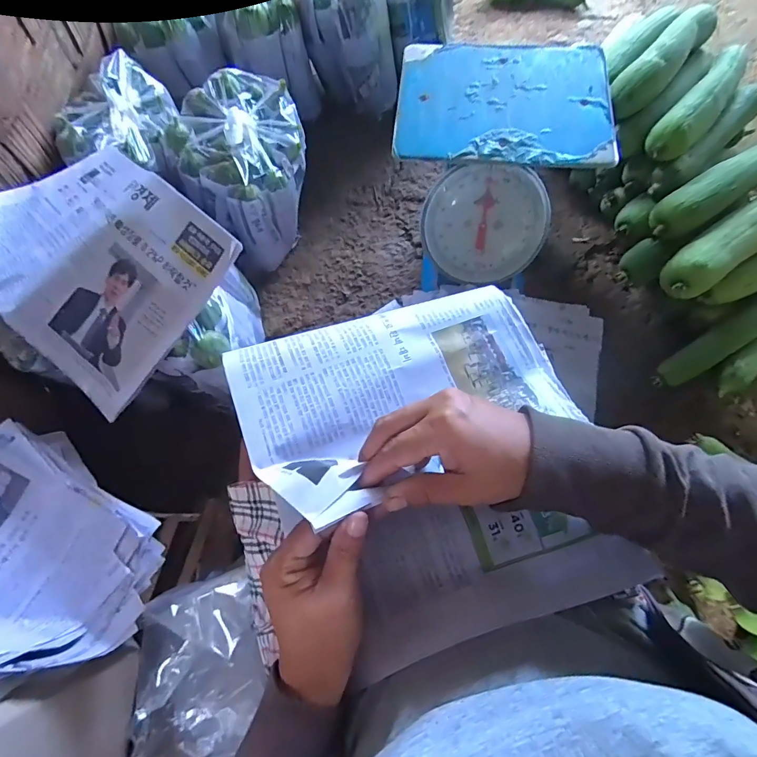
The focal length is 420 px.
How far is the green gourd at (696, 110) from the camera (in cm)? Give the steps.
Endpoints: (747, 48), (648, 156)
Actual span ≈ 23.7 cm
Span in pixels = √((747 − 648)² + (156 − 48)²) = 147 px
Distance from the camera = focal length × actual span ÷ span in pixels = 420 × 23.7 ÷ 147 = 67.7 cm
